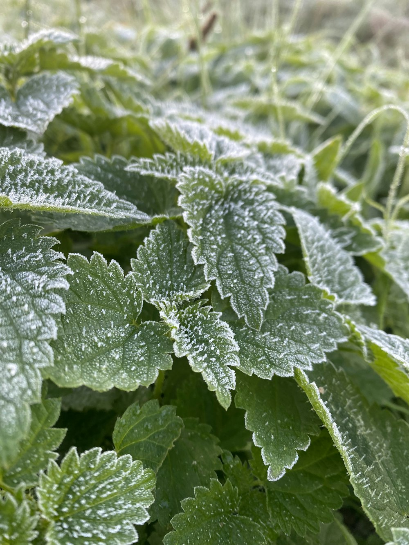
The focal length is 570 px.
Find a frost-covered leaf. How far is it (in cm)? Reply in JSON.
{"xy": [233, 237], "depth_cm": 16.9}
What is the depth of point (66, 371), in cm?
13.5
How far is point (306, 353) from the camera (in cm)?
15.7
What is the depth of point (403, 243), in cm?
22.1
